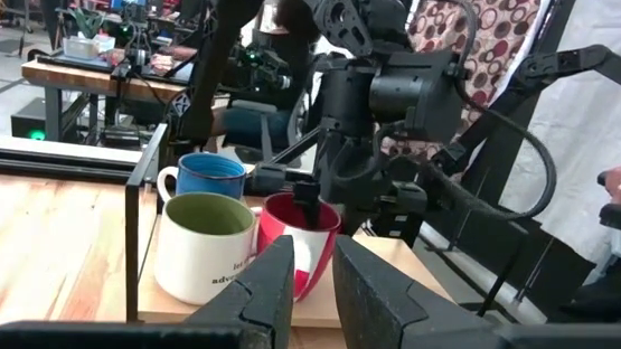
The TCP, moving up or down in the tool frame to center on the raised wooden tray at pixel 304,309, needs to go 21.5 centimeters down.
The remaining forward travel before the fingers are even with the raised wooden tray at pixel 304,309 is 24.5 centimeters.
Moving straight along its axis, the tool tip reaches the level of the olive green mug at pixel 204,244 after 20.9 centimeters.
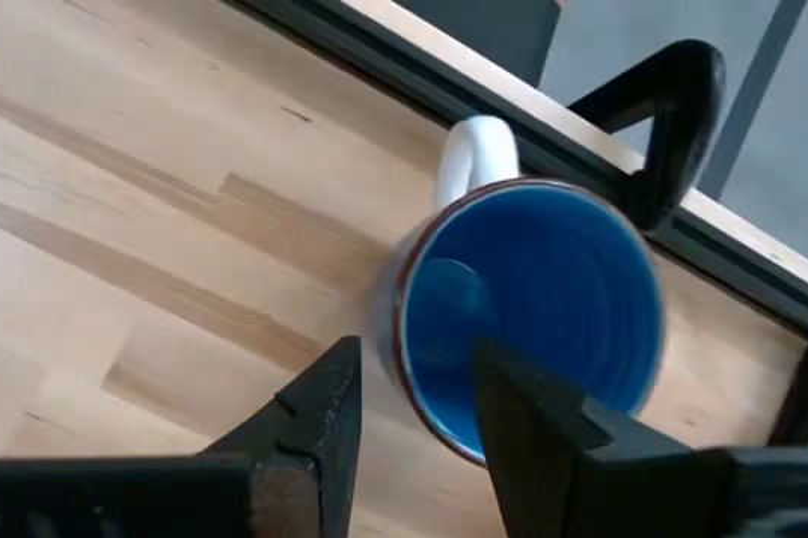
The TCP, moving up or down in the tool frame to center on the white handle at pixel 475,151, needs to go 3.6 centimeters up.
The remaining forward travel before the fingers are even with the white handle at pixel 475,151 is 7.4 centimeters.
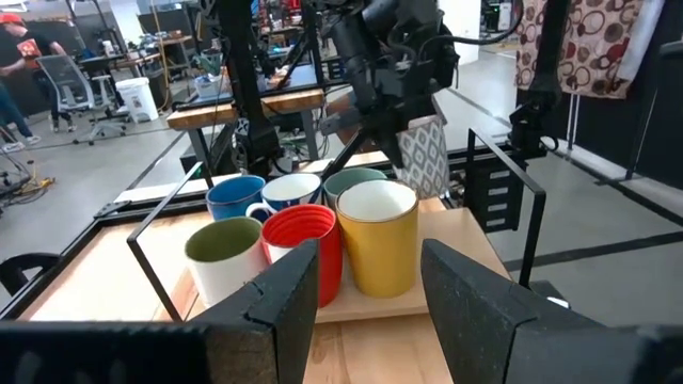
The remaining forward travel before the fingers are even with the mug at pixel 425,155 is 36.5 centimeters.
